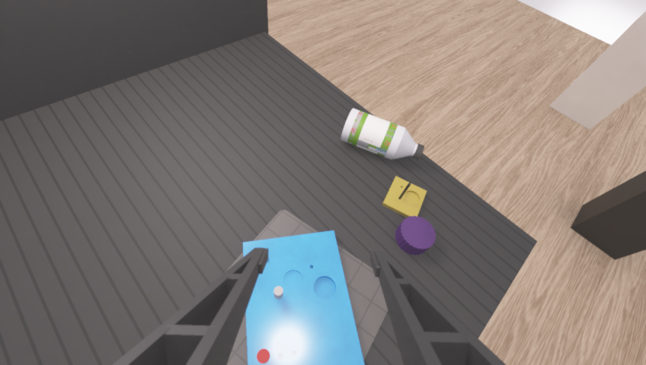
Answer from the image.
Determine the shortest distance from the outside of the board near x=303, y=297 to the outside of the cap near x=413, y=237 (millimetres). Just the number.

108

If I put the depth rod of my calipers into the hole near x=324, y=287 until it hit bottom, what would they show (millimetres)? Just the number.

8

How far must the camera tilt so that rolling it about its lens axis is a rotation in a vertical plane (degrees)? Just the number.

56

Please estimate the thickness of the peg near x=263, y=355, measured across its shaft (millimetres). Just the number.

16

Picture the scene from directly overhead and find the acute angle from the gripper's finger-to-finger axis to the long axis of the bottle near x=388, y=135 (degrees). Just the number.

21

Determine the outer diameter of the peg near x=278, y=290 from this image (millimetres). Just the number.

12

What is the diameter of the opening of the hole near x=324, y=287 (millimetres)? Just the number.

33

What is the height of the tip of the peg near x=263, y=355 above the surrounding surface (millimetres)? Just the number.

15

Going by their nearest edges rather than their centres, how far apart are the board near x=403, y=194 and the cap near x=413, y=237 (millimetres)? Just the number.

6

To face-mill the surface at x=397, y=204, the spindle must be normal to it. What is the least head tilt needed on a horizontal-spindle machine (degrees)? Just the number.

89

